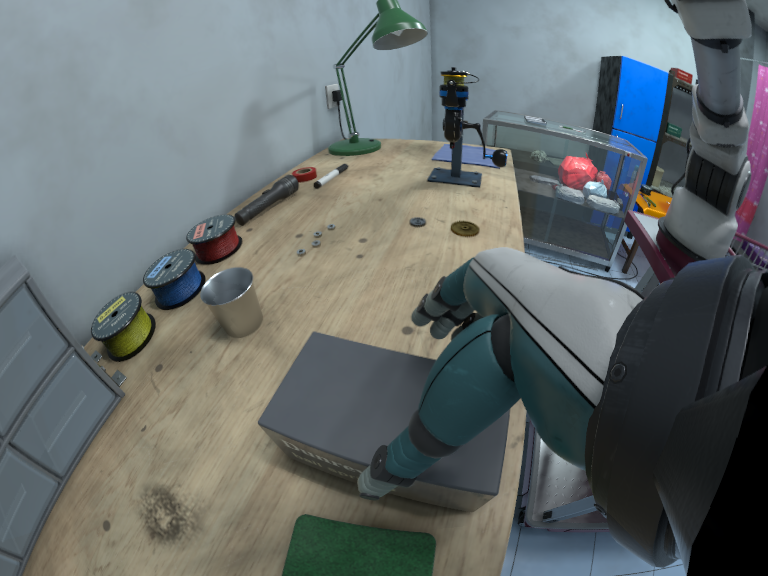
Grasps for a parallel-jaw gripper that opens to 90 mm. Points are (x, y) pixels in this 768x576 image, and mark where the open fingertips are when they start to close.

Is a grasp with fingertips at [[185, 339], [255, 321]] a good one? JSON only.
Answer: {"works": false, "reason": "slips"}

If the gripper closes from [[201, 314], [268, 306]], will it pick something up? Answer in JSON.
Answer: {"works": true}

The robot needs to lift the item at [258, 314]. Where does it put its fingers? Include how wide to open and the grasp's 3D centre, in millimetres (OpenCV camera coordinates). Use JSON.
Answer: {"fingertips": [[203, 321], [267, 288]], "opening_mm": 88, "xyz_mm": [-175, 20, 335]}

